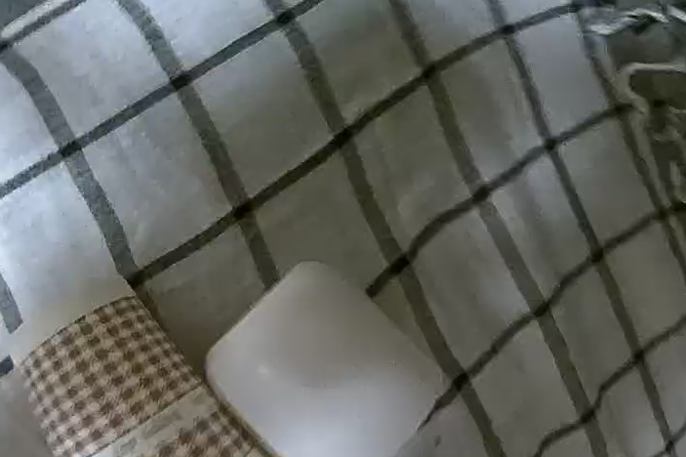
- Suppose something hits the white cup at (323, 380) on the side next to the brown-patterned paper cup at (138, 409). Does the white cup at (323, 380) move left or right in the image?
- Right.
- From the camera's view, which side of the white cup at (323, 380) faces away from the brown-patterned paper cup at (138, 409), left or right, so a sideways reach there won't hit the brown-patterned paper cup at (138, 409)?
- Right.
